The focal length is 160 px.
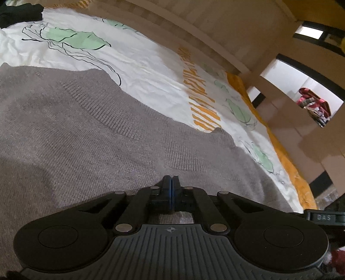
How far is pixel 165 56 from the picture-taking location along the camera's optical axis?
60.1 cm

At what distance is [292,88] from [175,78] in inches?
59.18

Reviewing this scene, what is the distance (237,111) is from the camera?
58.7 cm

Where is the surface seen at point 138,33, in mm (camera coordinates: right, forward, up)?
(-165, 658, 563)

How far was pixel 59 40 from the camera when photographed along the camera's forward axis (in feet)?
0.830

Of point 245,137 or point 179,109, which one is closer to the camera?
point 179,109

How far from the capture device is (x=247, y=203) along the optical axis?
0.080m

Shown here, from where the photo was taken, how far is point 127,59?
37.1cm

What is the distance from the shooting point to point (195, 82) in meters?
0.541

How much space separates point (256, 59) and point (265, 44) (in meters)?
0.179

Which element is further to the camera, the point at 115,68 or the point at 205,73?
the point at 205,73

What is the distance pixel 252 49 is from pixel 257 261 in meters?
1.449

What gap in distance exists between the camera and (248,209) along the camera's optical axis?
0.077 m

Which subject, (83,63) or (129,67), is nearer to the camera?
(83,63)

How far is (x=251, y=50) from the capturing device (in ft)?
3.419

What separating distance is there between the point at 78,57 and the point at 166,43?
74.4cm

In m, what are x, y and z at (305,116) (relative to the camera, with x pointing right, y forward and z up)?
(0.713, 0.609, 0.148)
